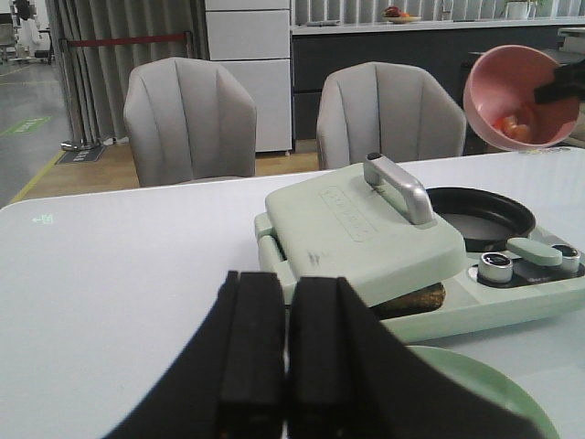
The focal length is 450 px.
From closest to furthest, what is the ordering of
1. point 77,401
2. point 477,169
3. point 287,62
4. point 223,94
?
point 77,401 < point 477,169 < point 223,94 < point 287,62

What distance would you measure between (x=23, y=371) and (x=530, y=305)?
51.9cm

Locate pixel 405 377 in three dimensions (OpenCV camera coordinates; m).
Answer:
(0.017, 0.028, 0.070)

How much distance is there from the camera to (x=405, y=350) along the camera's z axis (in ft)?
0.258

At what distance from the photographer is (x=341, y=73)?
1.447 meters

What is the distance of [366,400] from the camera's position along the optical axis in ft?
0.229

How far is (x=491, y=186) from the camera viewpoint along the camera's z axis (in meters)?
0.882

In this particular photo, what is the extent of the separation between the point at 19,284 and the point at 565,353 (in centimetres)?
66.0

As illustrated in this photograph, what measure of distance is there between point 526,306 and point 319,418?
455 mm

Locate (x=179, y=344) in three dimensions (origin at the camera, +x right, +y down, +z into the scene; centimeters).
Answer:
(-12.3, 15.7, 48.7)

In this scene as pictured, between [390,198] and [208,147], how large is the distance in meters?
1.342

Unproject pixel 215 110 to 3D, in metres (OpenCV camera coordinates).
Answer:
(-0.301, -0.343, 1.731)

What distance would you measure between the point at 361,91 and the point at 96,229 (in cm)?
97.1

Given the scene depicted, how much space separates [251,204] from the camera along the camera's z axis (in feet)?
2.705

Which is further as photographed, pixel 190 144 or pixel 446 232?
pixel 190 144

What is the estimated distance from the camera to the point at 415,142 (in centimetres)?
146.4

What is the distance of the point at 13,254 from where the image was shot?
0.677 m

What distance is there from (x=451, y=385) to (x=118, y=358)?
1.557 ft

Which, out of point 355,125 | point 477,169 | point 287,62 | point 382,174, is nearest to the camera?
point 382,174

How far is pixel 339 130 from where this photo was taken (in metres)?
1.398

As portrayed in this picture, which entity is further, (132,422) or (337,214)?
(337,214)

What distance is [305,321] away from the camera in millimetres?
95

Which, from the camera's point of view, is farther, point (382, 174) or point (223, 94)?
point (223, 94)
